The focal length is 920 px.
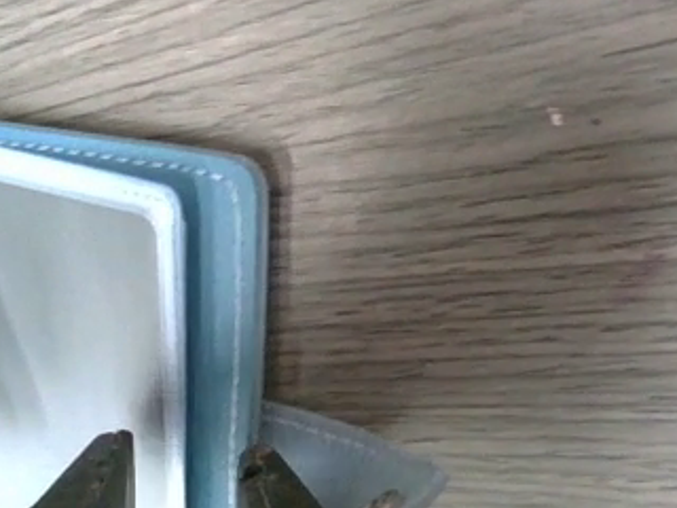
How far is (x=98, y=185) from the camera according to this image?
13.8 centimetres

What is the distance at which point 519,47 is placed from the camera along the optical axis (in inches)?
4.66

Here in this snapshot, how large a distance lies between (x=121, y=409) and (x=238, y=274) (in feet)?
0.12

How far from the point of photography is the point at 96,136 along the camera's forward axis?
144mm

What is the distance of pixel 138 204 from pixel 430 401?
0.05 m

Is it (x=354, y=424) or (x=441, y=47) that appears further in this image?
(x=354, y=424)

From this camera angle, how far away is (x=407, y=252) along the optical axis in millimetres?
132

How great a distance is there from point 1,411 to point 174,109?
0.231 ft

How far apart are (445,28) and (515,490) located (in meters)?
0.07

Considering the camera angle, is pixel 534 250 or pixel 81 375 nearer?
pixel 534 250

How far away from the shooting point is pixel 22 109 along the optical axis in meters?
0.15

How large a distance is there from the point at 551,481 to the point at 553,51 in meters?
0.06

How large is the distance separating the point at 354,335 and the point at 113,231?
0.04 metres

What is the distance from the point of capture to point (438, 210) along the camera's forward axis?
0.422ft

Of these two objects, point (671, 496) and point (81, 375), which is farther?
point (81, 375)

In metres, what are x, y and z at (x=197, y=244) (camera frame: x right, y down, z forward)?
(-0.021, -0.001, 0.138)

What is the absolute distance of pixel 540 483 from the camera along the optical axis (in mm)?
136

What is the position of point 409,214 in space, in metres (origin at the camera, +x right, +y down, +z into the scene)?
(0.009, -0.005, 0.131)

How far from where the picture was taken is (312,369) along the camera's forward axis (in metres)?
0.14

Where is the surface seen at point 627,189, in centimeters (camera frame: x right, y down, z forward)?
(3.4, -0.7, 11.9)

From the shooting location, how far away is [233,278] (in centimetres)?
13.8
